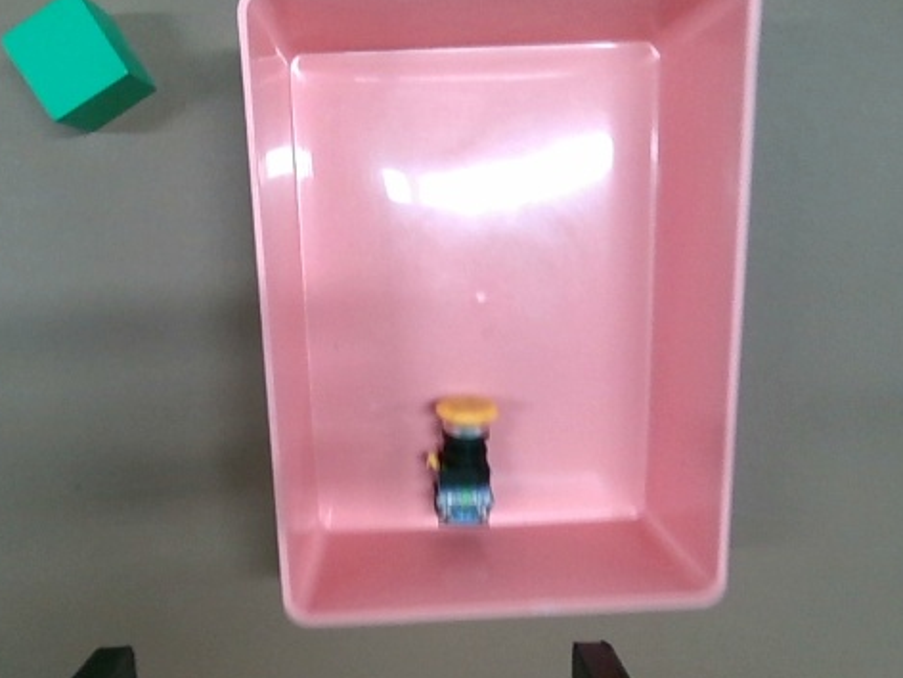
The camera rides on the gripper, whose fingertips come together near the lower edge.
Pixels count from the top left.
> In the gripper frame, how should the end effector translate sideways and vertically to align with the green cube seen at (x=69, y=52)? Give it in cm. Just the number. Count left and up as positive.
[+16.1, +20.7]
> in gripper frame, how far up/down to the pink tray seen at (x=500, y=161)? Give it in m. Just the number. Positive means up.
+0.161
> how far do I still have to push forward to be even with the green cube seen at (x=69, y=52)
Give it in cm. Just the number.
24.6
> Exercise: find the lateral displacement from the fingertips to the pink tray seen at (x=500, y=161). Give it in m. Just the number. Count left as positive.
-0.071
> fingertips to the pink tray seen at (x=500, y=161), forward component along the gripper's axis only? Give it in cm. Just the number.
30.0
